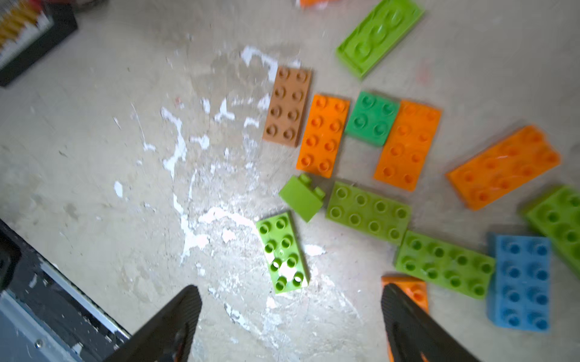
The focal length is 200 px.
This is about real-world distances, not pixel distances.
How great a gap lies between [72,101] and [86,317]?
24.1cm

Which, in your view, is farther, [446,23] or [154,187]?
[154,187]

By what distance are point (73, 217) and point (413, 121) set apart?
377 millimetres

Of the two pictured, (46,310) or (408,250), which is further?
(46,310)

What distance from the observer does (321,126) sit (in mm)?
178

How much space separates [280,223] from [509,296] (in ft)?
0.58

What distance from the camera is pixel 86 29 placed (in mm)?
241

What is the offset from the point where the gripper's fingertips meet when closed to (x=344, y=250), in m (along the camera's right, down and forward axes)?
(0.050, 0.009, 0.088)

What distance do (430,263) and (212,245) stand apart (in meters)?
0.20

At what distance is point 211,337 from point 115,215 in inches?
6.51

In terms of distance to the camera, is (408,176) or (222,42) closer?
(408,176)

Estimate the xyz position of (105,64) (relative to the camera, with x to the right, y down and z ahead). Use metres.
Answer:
(-0.213, -0.125, 0.236)

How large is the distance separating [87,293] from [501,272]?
0.41 meters

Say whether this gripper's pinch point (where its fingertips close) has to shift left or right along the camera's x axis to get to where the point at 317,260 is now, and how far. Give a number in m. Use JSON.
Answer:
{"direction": "right", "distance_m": 0.026}

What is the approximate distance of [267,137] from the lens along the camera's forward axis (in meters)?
0.19

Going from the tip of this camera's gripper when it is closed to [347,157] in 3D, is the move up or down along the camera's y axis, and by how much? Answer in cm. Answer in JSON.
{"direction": "up", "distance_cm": 6.9}

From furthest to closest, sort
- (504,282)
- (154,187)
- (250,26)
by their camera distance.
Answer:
1. (154,187)
2. (250,26)
3. (504,282)

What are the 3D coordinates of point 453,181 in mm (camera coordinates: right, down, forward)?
(128, 1, 159)

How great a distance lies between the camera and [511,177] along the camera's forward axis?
0.484ft

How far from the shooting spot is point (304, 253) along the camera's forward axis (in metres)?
0.19

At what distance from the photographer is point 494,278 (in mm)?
153

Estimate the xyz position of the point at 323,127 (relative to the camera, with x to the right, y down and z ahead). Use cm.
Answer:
(3.1, -4.3, 17.8)

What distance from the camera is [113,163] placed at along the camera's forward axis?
9.19 inches

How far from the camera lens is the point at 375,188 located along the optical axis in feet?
0.59

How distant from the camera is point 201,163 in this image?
0.21 metres

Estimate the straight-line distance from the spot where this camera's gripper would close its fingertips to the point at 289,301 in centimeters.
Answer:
11.3

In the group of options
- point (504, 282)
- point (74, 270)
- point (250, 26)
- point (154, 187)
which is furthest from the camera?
point (74, 270)
